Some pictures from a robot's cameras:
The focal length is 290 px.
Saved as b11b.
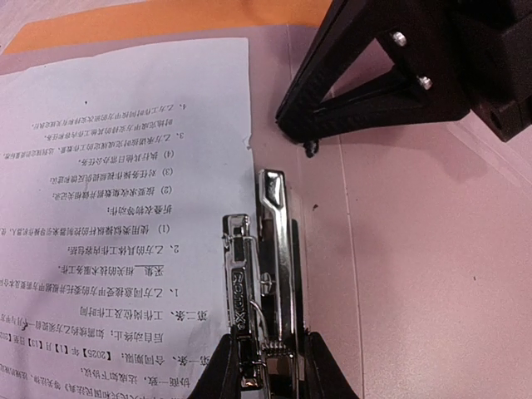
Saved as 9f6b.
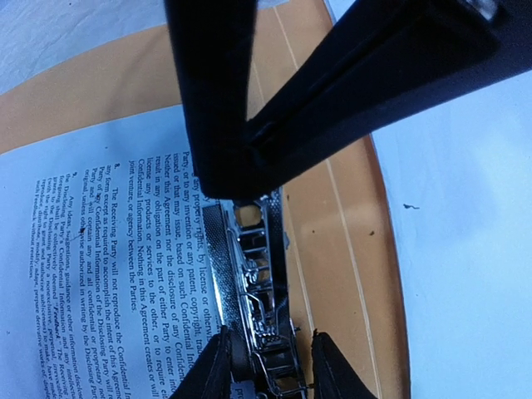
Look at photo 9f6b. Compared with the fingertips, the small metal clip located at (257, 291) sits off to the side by 4mm left.
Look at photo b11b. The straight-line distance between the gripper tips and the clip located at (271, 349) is 5mm.
